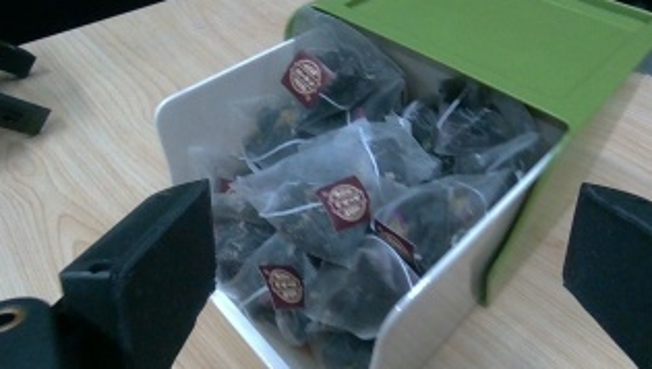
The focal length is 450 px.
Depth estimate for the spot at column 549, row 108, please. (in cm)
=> 16.4 cm
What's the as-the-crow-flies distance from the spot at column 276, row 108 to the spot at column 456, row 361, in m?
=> 0.158 m
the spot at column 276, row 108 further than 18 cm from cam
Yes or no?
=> yes
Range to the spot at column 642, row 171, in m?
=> 0.323 m
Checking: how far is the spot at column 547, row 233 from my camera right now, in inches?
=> 10.9 in
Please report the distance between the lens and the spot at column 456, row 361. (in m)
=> 0.227 m
